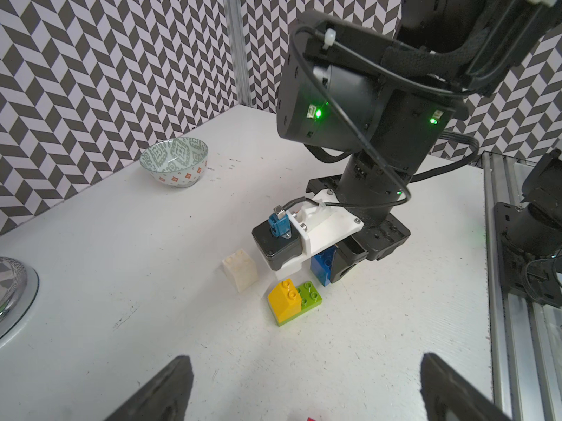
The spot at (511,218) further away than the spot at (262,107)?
No
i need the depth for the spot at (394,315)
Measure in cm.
28.3 cm
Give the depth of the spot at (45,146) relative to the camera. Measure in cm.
40.8 cm
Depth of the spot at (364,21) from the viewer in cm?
57.6 cm
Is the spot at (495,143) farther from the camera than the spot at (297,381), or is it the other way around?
The spot at (495,143)
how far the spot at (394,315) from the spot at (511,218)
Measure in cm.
29.2 cm
